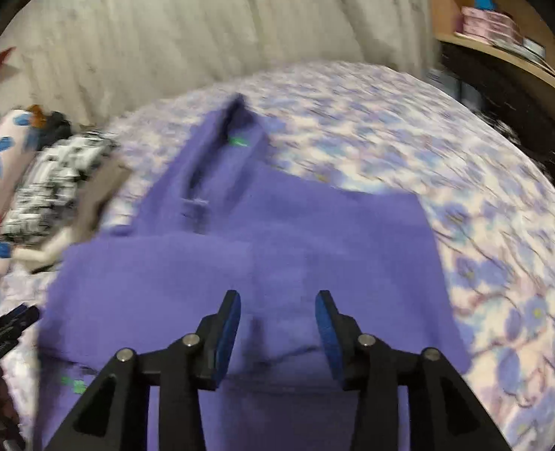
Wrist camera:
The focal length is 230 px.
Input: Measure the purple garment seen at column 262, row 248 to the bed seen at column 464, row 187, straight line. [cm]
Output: roughly 29.9 centimetres
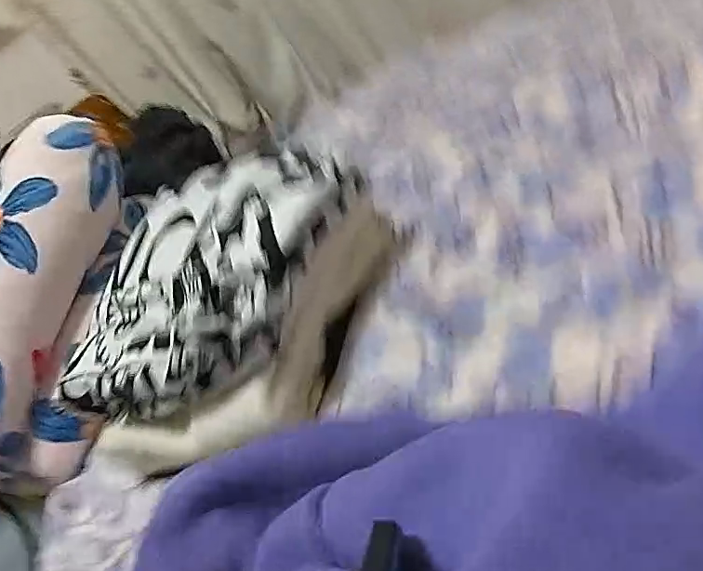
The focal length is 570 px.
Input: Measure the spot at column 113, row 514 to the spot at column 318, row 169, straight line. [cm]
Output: roughly 42.5 centimetres
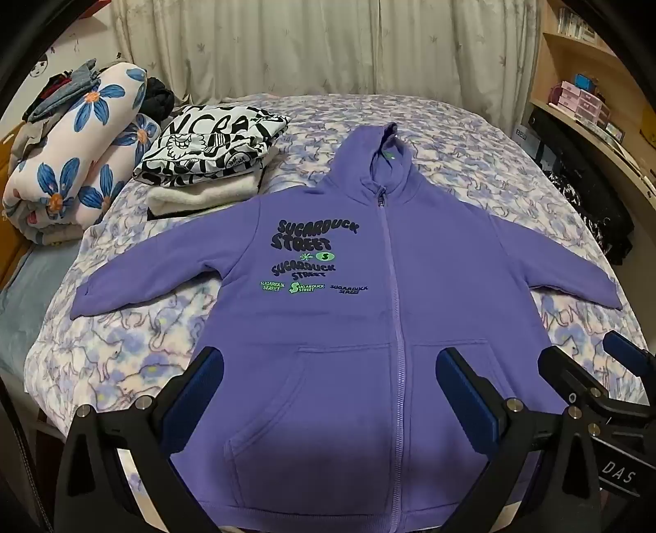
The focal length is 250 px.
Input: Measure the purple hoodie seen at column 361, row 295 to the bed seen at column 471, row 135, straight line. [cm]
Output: roughly 83.3 centimetres
